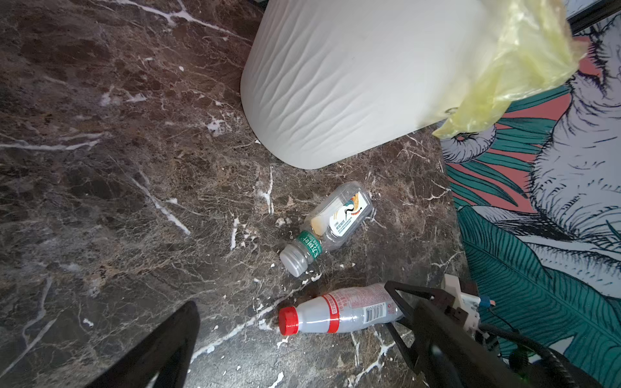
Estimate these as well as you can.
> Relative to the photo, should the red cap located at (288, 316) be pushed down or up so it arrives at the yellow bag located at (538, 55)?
up
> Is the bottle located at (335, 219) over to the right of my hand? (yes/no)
yes
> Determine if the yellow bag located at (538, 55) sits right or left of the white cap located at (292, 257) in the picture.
right
